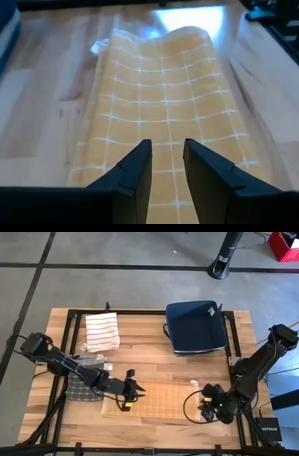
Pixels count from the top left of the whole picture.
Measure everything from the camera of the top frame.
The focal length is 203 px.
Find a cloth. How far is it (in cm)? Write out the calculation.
Pixel: (166, 105)
Endpoints: (73, 161), (232, 98)
Size in pixels = √((232 − 73)² + (161 − 98)²) = 171 px
Real size ≈ 20.8 cm
Distance = focal length × real size ÷ size in pixels = 203 × 20.8 ÷ 171 = 24.7 cm
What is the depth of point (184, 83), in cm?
28.5
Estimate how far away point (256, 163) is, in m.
0.20
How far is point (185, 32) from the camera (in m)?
0.33
